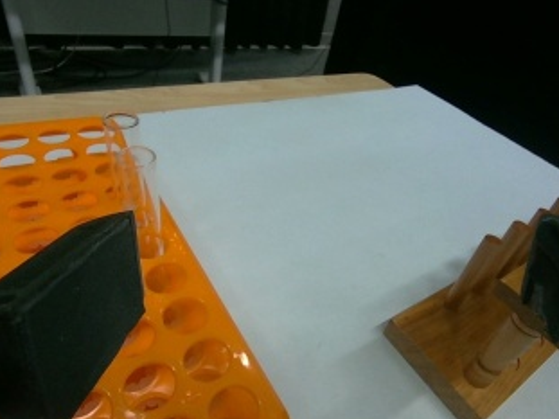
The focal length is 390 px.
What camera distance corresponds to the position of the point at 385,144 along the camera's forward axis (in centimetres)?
43.1

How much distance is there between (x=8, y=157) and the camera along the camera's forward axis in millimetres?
227

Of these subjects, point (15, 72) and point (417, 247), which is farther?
point (15, 72)

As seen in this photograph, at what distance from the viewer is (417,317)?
0.23 metres

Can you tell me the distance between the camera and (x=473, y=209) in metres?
0.36

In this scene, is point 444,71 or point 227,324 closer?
point 227,324

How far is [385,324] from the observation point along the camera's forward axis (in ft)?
0.79

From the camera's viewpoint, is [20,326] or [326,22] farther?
[326,22]

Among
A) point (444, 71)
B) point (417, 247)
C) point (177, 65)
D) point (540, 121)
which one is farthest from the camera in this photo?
point (177, 65)

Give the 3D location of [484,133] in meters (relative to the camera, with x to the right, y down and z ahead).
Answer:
(0.274, -0.101, 0.508)

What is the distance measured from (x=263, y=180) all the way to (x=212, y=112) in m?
0.12

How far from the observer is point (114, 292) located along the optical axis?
76mm

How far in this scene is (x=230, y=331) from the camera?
0.540 ft

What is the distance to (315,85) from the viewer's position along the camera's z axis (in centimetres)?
57.4

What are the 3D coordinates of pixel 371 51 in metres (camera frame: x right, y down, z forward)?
(0.333, -0.572, 1.397)

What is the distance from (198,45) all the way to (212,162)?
6.683ft

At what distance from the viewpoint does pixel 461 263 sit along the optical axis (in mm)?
300

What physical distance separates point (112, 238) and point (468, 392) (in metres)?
0.20

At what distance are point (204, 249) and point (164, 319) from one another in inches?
3.87

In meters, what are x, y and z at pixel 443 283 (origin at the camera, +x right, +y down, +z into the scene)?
(0.120, 0.054, 0.280)

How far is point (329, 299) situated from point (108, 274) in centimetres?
19.2

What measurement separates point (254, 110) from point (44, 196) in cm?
26.5

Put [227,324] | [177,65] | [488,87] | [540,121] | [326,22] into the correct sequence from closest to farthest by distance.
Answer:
[227,324] < [540,121] < [488,87] < [177,65] < [326,22]
